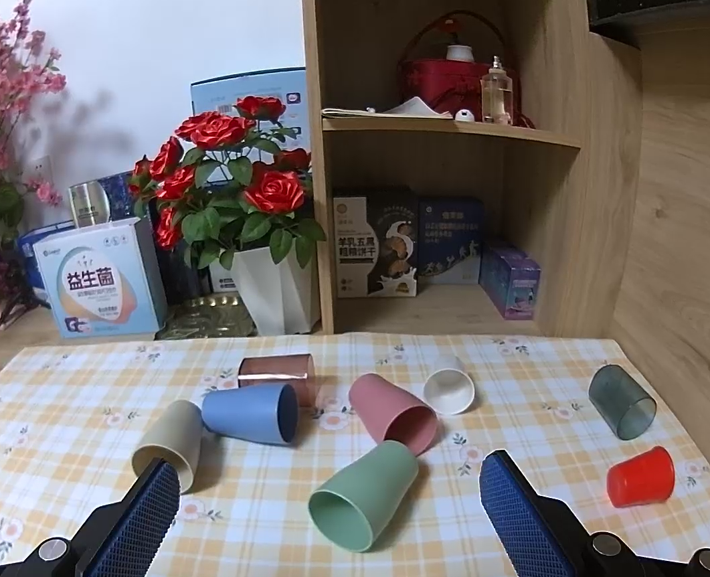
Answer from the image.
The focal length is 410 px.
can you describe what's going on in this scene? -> several cups in different colors are lying on their sides on a table covered with a cloth. behind them are a pot of red roses, some boxes and a wooden shelf unit. two dark gripper fingers reach in from the bottom of the view.
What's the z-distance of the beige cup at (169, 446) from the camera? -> about 36.8cm
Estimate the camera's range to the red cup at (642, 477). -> about 33.4cm
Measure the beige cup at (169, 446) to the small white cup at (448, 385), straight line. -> about 34.6cm
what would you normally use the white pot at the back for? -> it's for holding flowers or a plant.
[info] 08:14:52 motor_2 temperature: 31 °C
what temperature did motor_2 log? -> 31 °c
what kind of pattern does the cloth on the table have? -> checks with little flowers
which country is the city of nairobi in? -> kenya
